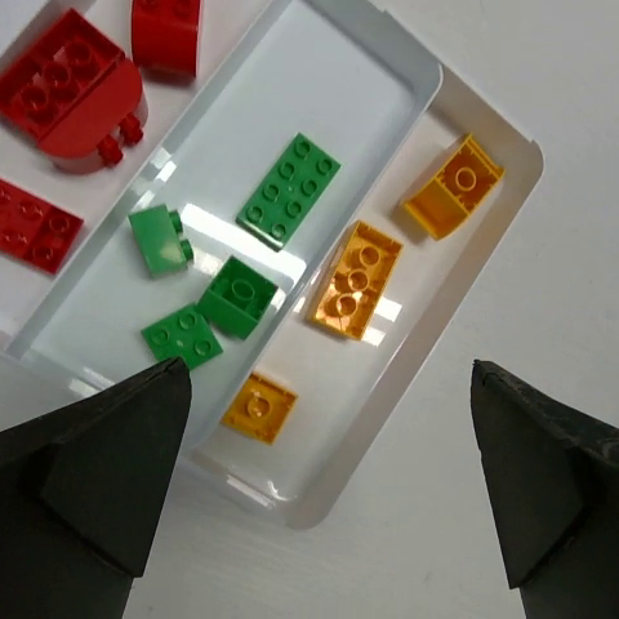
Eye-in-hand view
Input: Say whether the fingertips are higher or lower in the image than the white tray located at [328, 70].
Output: lower
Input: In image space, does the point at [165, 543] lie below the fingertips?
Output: yes
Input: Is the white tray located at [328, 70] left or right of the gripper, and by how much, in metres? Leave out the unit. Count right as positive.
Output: -0.008
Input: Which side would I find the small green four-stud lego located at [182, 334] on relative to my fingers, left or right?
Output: left
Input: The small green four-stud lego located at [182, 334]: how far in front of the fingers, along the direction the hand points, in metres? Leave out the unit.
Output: 0.079
